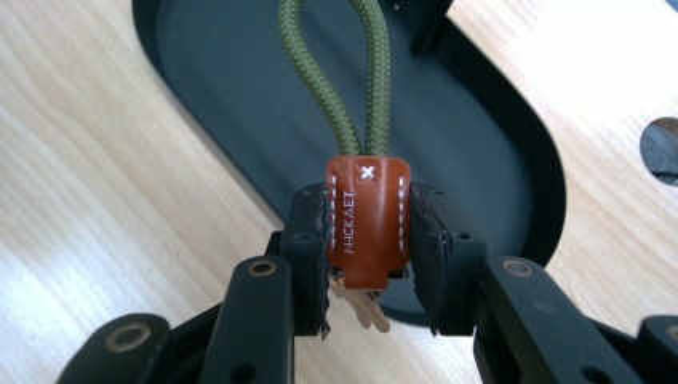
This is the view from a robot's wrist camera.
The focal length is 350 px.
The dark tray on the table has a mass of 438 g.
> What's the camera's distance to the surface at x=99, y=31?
22.2 centimetres.
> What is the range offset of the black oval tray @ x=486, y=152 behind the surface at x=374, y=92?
12.8 centimetres.
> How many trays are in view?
There is one tray.
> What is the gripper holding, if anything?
It is holding a brown leather piece with a green cord loop.
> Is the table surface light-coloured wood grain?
Yes, it is.
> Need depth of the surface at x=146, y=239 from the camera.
20.7 centimetres.
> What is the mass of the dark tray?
The dark tray has a mass of 438 g.
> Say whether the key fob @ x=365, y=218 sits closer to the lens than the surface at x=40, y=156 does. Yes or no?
Yes.
